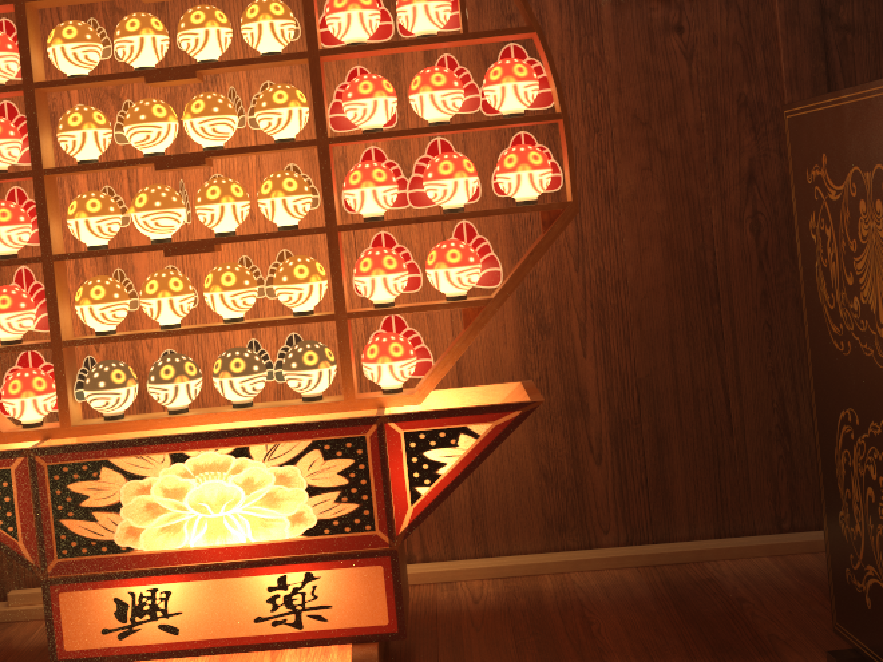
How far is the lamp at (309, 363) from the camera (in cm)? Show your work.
Edges: (280, 347), (332, 383)
Physical span: about 16.0 cm
Span in the image = sqrt((332 - 280)^2 + (383 - 347)^2) = 63 px
Focal length: about 1180 px
Depth = focal length * physical span / span in the image = 1180 * 16.0 / 63 = 299.7 cm
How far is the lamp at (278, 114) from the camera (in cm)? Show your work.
Edges: (247, 111), (310, 111)
Physical span: about 16.1 cm
Span in the image = 310 - 247 = 63 px
Depth = focal length * physical span / span in the image = 1180 * 16.1 / 63 = 301.6 cm
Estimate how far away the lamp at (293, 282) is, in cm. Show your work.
Edges: (270, 264), (322, 297)
Physical span: about 15.7 cm
Span in the image = sqrt((322 - 270)^2 + (297 - 264)^2) = 62 px
Depth = focal length * physical span / span in the image = 1180 * 15.7 / 62 = 298.8 cm
